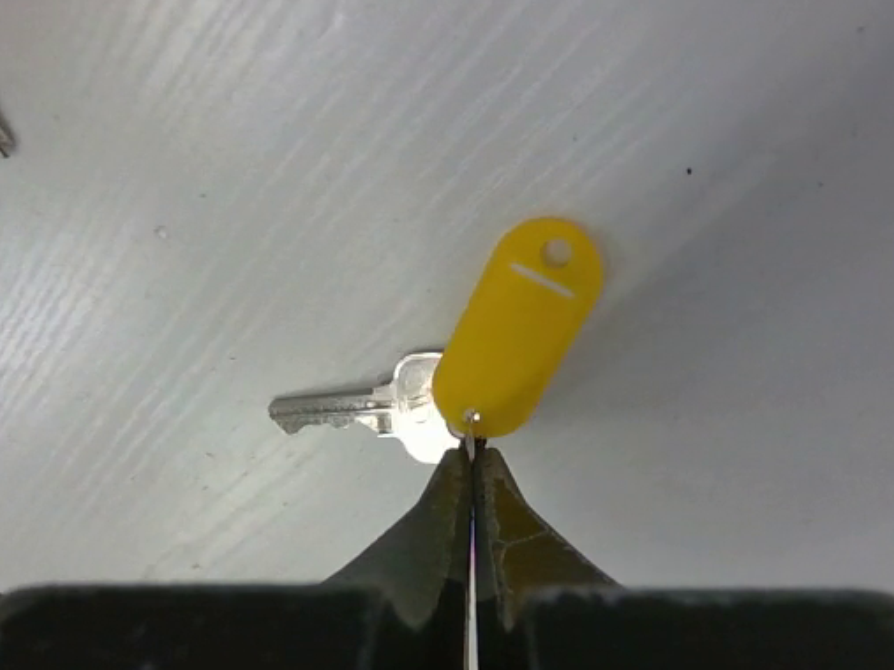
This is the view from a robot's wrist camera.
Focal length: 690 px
Q: check: width of the yellow tag at (x=536, y=293) < 10 millimetres? (yes/no)
A: No.
Q: How far off is the yellow tag at (x=536, y=293) from whoever took this picture in millimeters?
A: 134
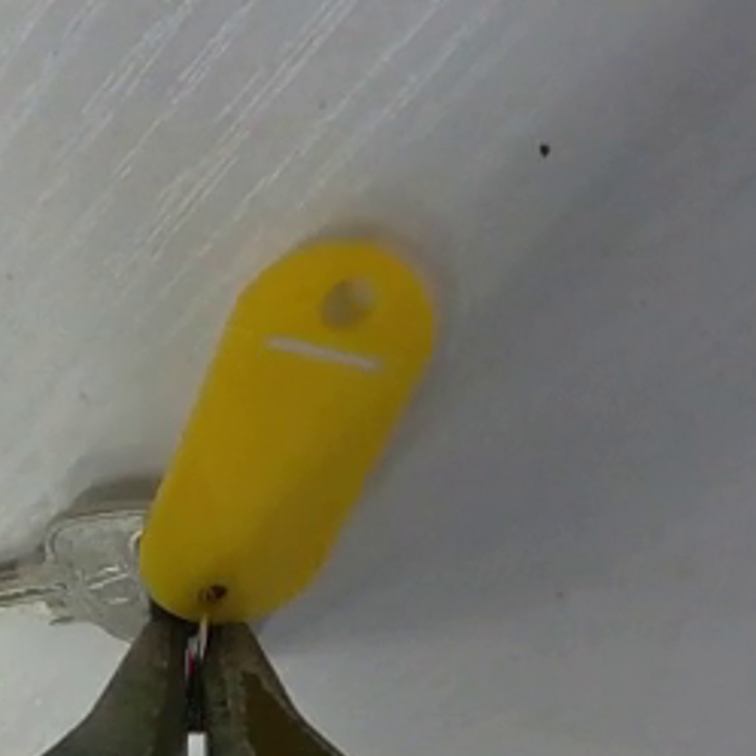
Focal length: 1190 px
Q: How far off is the yellow-tagged key from whoever took this picture in millimeters?
A: 120
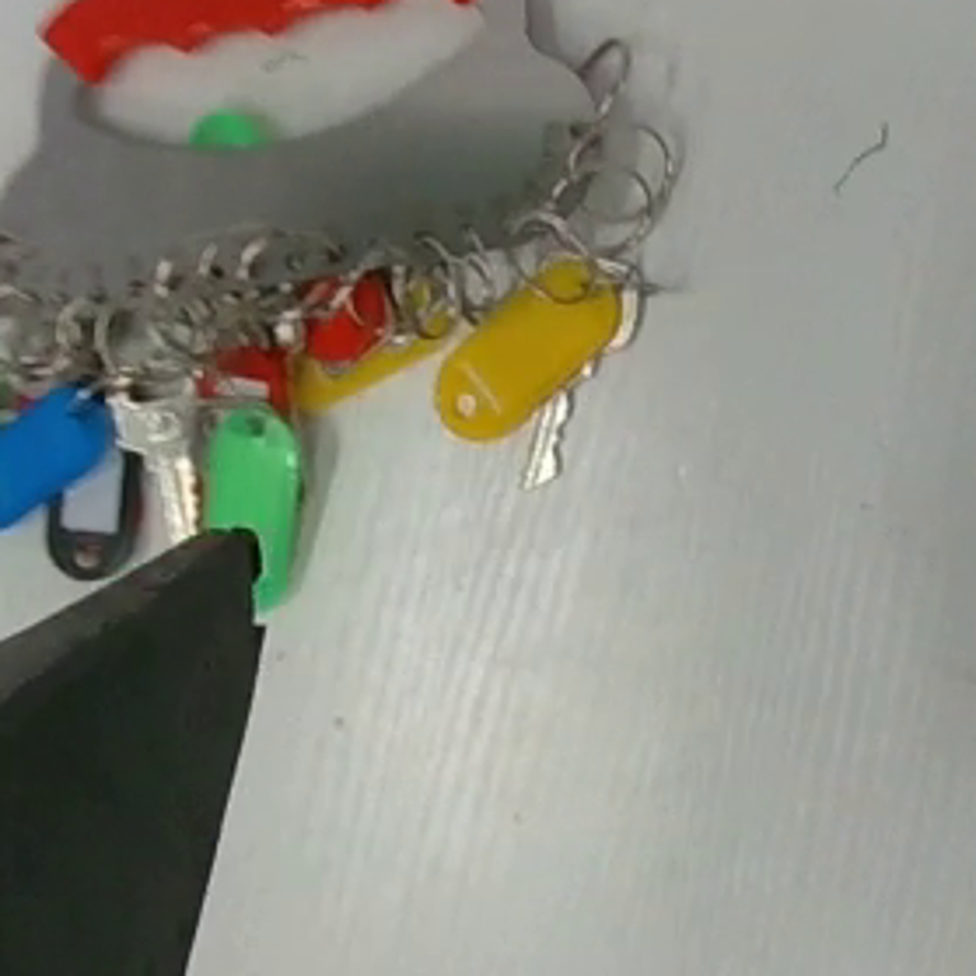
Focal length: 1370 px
Q: How far off is the yellow-tagged key at (x=550, y=327) from whoever took this picture in millimeters?
A: 293
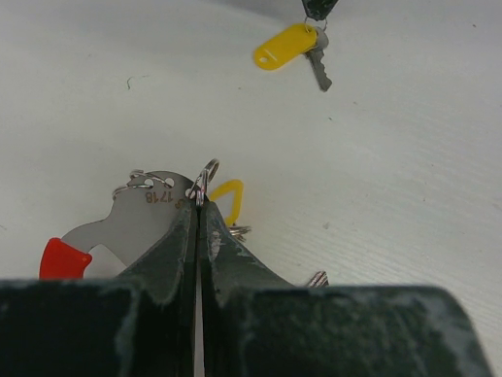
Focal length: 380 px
Q: How far off is the yellow tag at (x=299, y=37) from whoever took this picture in millimeters?
A: 261
